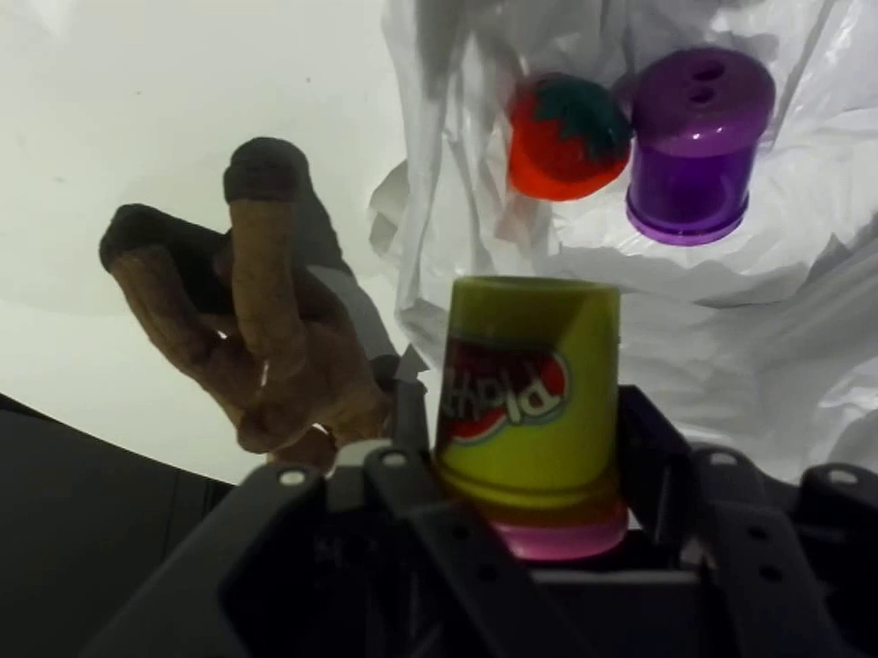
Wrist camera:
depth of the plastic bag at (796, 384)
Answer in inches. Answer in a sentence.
The z-distance from the camera to the plastic bag at (796, 384) is 11.8 in.
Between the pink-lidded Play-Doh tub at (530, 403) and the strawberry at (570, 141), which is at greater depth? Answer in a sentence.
Looking at the pink-lidded Play-Doh tub at (530, 403) and the strawberry at (570, 141), the one further back is the strawberry.
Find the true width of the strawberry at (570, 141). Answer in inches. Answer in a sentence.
Width-wise, the strawberry at (570, 141) comes in at 1.7 in.
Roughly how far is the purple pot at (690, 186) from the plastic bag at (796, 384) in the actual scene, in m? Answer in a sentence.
The plastic bag at (796, 384) lies at a distance from the purple pot at (690, 186) of about 0.113 m.
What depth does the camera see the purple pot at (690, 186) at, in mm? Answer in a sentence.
Along the camera's viewing axis, the purple pot at (690, 186) is 252 mm out.
